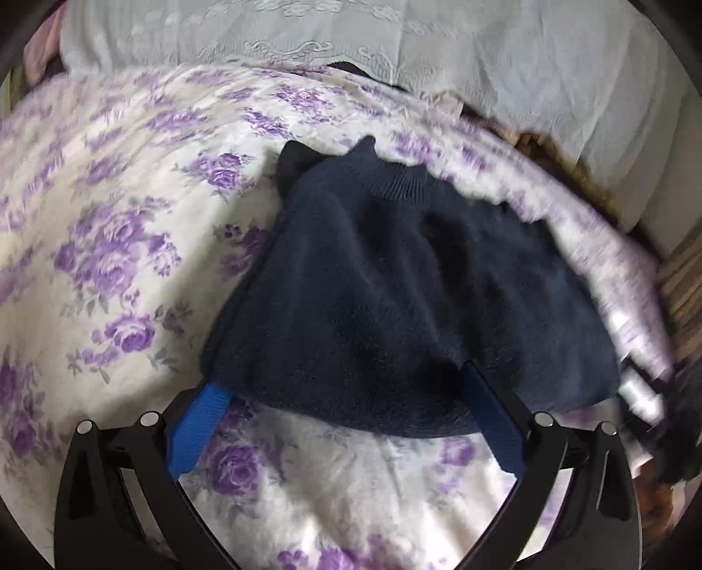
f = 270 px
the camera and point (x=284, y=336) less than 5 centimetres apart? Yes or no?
No
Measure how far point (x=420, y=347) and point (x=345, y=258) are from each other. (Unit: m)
0.052
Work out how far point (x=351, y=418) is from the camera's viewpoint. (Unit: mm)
93
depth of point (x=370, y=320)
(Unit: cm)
11.0
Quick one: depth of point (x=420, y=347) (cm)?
11.2
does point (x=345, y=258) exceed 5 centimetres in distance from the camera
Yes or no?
Yes
